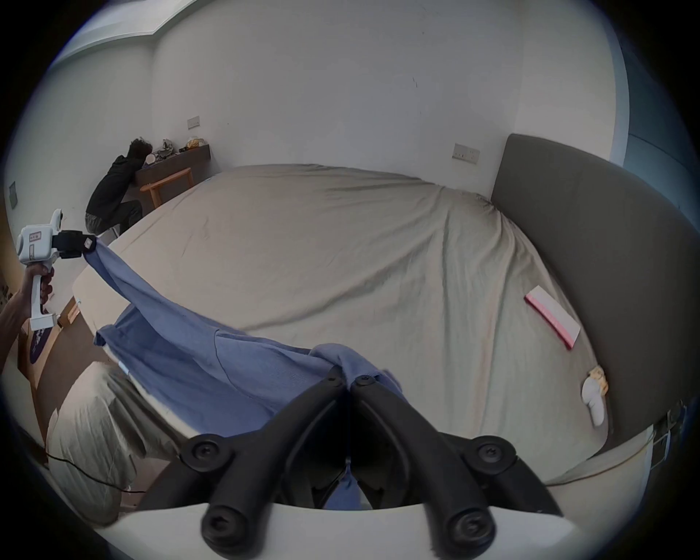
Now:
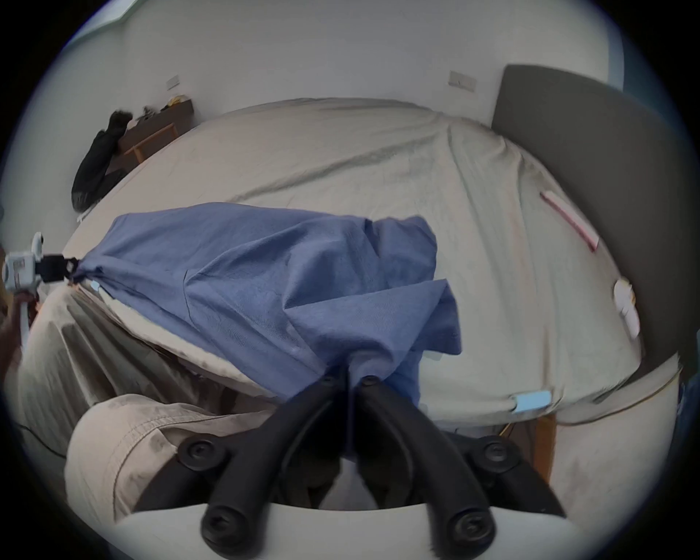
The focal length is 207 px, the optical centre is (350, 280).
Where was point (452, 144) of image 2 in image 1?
[446, 248]
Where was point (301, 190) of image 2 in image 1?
[304, 329]
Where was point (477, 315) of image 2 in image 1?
hidden
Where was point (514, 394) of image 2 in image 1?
hidden
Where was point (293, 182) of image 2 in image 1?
[297, 316]
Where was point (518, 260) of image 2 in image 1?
[473, 397]
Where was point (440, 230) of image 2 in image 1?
[410, 378]
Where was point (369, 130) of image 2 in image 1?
[369, 233]
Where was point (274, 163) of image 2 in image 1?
[281, 280]
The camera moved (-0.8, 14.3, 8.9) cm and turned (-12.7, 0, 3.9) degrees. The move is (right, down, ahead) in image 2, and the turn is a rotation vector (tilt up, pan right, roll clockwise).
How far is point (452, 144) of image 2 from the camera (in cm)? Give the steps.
Same point in image 1: (446, 248)
Lens distortion: too large to triangulate
Depth by eye ≈ 46.4 cm
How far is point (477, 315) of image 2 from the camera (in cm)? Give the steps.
Same point in image 1: hidden, so can't triangulate
Depth by eye ≈ 17.4 cm
